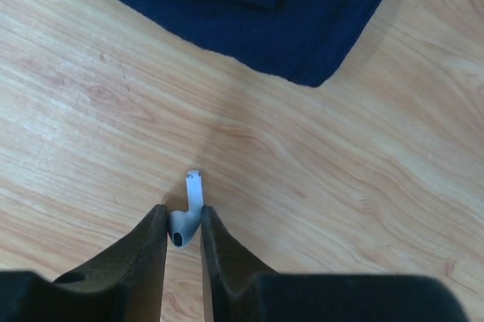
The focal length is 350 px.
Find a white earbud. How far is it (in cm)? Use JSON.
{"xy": [185, 222], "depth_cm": 14.6}
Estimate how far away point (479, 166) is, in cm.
14.3
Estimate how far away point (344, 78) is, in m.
0.13
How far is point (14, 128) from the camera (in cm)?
14.1
